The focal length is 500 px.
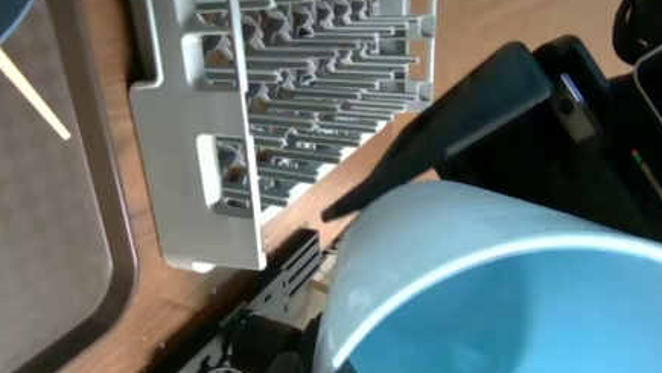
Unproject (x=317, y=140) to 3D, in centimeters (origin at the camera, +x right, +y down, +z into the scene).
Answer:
(-1.6, -5.1, 56.7)

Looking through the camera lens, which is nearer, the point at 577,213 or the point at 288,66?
the point at 577,213

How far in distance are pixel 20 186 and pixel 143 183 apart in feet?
0.350

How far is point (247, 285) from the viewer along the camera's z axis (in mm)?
542

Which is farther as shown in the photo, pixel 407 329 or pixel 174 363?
pixel 174 363

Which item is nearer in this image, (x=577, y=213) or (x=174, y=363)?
(x=577, y=213)

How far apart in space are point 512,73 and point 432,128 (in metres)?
0.030

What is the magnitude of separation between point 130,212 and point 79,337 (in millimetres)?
96

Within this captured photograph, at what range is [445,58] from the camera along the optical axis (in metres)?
0.845

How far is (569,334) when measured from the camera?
0.121 m

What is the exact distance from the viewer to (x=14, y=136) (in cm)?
28.6

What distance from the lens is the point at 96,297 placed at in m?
0.356

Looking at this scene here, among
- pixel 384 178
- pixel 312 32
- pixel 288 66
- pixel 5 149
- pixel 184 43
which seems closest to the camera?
pixel 384 178

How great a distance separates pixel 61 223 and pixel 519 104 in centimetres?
29.7

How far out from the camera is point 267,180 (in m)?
0.526

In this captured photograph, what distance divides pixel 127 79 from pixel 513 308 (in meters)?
0.323

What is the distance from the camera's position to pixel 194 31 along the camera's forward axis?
324 mm

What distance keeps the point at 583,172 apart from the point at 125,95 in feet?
1.026

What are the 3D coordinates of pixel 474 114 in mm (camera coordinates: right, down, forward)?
(42, -21, 151)

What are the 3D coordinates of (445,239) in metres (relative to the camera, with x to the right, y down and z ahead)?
(0.019, 0.009, 0.083)

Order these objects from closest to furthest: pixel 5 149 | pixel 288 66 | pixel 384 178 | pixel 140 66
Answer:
pixel 384 178
pixel 5 149
pixel 140 66
pixel 288 66

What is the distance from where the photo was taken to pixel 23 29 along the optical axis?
0.930ft

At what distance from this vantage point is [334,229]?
2.418 feet
